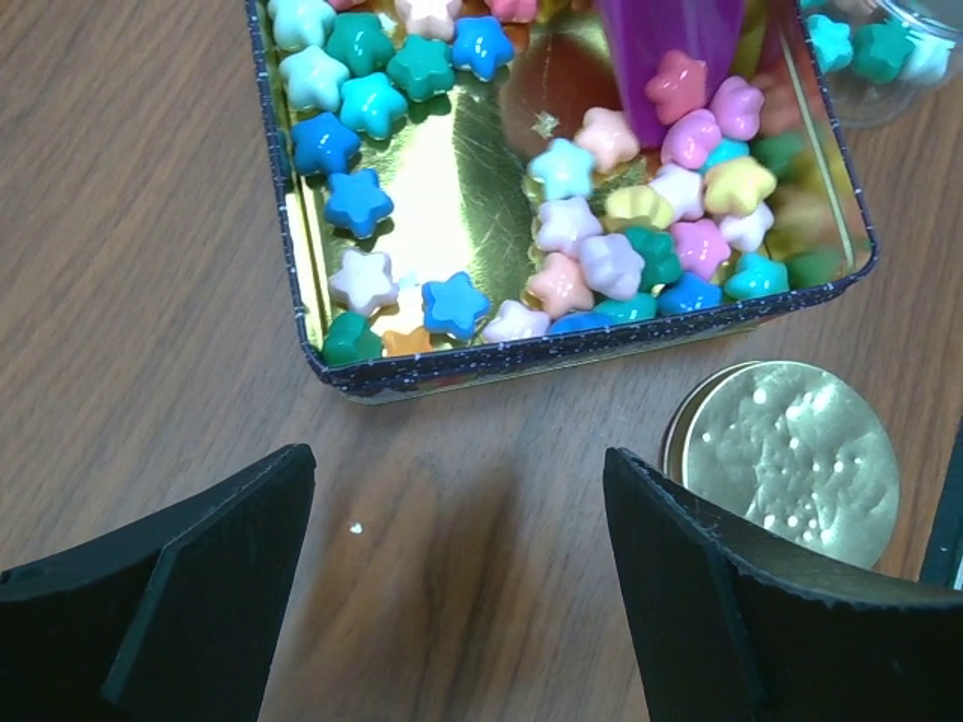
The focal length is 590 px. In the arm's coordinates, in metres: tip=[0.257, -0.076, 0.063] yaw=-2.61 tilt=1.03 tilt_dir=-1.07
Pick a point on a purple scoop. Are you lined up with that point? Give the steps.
Purple scoop: pixel (643, 29)
Going straight down, the gripper lands at: (455, 466)
Offset right in the image ≈ 0.061 m
Offset up in the image ≈ 0.147 m
Image right, in the arm's axes = (cos(yaw), sin(yaw)) = (cos(-2.61), sin(-2.61)) = (-0.862, -0.507)
Image up, in the arm's axes = (-sin(yaw), cos(yaw)) = (0.507, -0.862)
Move = offset right × image right + offset up × image up = 0.061 × (-0.862, -0.507) + 0.147 × (0.507, -0.862) = (0.022, -0.158) m
Target = tip + move = (0.257, -0.076) + (0.022, -0.158) = (0.279, -0.234) m
Distance to move = √(0.022² + (-0.158)²) = 0.160 m
Lined up (within 0.02 m)? 0.160 ≥ 0.02, so no
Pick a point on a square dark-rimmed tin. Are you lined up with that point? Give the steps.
Square dark-rimmed tin: pixel (817, 202)
Going straight down, the gripper lands at: (455, 466)
Offset right in the image ≈ 0.122 m
Offset up in the image ≈ 0.089 m
Image right, in the arm's axes = (cos(yaw), sin(yaw)) = (cos(-2.61), sin(-2.61)) = (-0.862, -0.507)
Image up, in the arm's axes = (-sin(yaw), cos(yaw)) = (0.507, -0.862)
Move = offset right × image right + offset up × image up = 0.122 × (-0.862, -0.507) + 0.089 × (0.507, -0.862) = (-0.060, -0.139) m
Target = tip + move = (0.257, -0.076) + (-0.060, -0.139) = (0.197, -0.215) m
Distance to move = √((-0.060)² + (-0.139)²) = 0.151 m
Lined up (within 0.02 m)? 0.151 ≥ 0.02, so no
